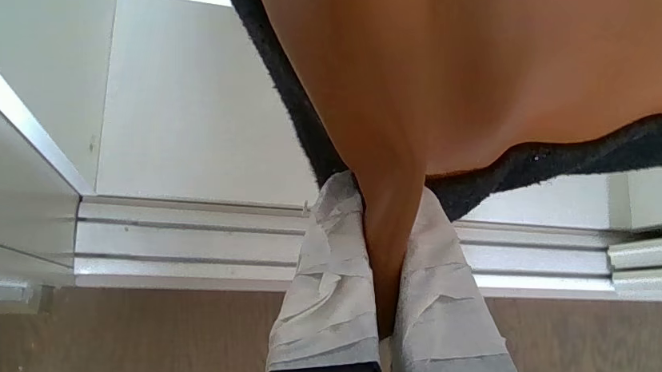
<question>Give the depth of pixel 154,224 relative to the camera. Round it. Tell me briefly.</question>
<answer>Along the camera's viewing axis, pixel 154,224 is 62 centimeters out.</answer>
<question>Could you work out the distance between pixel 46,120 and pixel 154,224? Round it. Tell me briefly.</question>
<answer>The actual distance between pixel 46,120 and pixel 154,224 is close to 25 centimeters.</answer>
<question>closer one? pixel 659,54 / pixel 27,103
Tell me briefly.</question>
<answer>Checking pixel 659,54 against pixel 27,103, the one with less depth is pixel 659,54.</answer>
